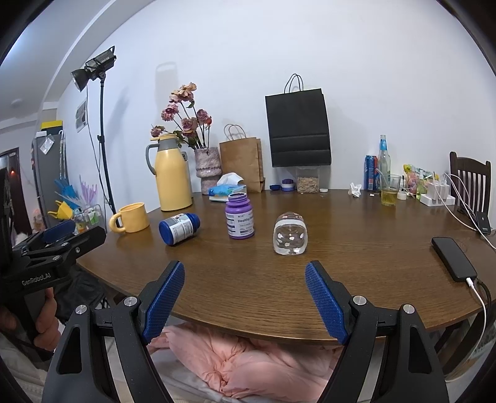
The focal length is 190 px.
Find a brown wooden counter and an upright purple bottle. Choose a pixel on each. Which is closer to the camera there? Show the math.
Brown wooden counter: at (356, 254), depth ≈ 31.6 cm
Upright purple bottle: at (238, 216), depth ≈ 41.7 cm
Compare the depths: 31.6 < 41.7
Closer: brown wooden counter
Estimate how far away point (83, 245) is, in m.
0.121
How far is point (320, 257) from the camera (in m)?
0.328
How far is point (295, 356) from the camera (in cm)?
27.2
